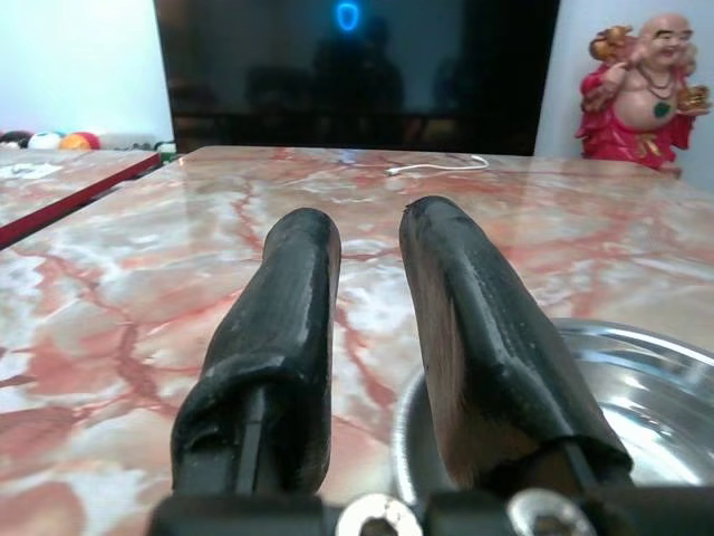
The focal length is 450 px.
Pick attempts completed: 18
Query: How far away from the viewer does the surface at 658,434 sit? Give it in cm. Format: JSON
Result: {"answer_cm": 22.7}
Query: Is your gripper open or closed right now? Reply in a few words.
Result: Open, with a gap between fingers.
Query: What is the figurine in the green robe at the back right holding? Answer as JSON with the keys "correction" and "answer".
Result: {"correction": "The figurine's robe is pinkish red, not green.", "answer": "It holds a gold-coloured object in one hand."}
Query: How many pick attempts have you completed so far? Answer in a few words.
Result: 18 pick attempts
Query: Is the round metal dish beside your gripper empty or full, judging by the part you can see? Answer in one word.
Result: Empty
